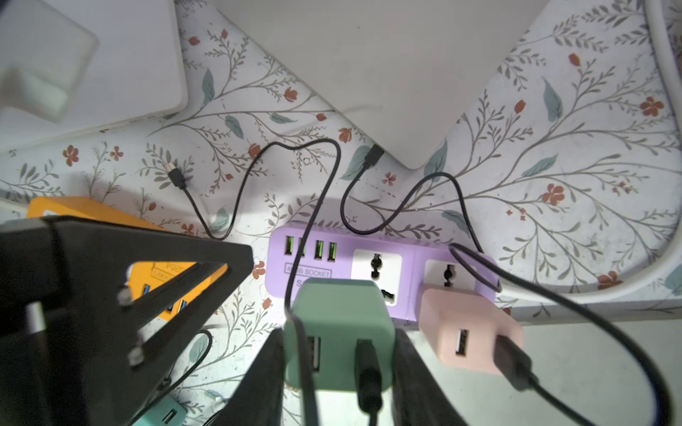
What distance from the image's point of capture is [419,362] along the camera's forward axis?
0.245 ft

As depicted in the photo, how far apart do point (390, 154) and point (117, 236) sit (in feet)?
0.529

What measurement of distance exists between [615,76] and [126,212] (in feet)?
1.359

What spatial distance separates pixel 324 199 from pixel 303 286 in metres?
0.099

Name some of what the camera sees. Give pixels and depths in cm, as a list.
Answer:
- pink charger (469, 324): 11.9 cm
- green charger (339, 317): 8.6 cm
- purple strip (412, 254): 16.5 cm

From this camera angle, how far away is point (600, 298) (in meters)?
0.176

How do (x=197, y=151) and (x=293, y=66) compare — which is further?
(x=197, y=151)

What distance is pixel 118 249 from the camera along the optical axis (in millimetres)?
74

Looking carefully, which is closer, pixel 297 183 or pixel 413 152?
pixel 413 152

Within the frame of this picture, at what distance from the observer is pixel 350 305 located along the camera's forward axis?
0.093 m

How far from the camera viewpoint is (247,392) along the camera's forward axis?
6.4 centimetres

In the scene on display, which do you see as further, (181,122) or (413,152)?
(181,122)

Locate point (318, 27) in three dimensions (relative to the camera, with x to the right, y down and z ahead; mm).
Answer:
(-15, -132, 186)

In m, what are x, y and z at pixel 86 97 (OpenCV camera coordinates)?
(-0.214, -0.088, 0.202)

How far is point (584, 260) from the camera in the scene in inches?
7.22

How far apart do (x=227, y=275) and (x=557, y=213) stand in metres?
0.236

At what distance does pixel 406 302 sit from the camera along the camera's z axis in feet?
0.545

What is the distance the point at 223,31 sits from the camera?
205mm
